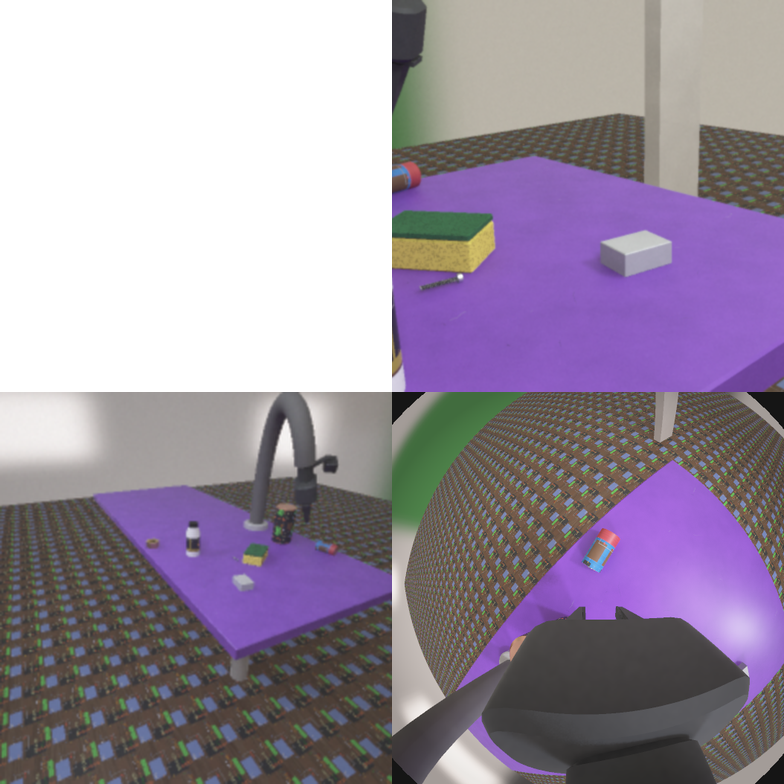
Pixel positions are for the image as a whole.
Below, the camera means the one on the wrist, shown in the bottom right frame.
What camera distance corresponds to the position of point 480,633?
1.404 metres

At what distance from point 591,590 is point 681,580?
148 mm

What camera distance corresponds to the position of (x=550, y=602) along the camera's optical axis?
279 millimetres

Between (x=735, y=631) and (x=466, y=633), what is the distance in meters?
2.217

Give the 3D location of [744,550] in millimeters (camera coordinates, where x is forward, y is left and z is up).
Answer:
(186, -287, 72)

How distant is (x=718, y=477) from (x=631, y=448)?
80.5cm

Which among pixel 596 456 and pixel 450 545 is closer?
pixel 596 456

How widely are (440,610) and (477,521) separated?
152.1 centimetres

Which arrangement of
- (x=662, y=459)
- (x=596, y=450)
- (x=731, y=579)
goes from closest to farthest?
(x=731, y=579) → (x=662, y=459) → (x=596, y=450)

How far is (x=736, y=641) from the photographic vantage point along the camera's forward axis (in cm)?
19.3

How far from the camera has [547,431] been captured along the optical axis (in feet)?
3.848

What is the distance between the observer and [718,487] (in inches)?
31.58

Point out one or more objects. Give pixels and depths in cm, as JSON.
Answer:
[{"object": "battery", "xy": [601, 550], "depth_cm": 22.2}]

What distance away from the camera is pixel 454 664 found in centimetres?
166.0

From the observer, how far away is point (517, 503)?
49.08 inches

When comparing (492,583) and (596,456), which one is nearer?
(596,456)

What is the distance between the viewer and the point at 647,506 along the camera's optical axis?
23.3 centimetres

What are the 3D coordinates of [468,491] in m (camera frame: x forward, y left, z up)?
(1.494, 1.673, 1.374)
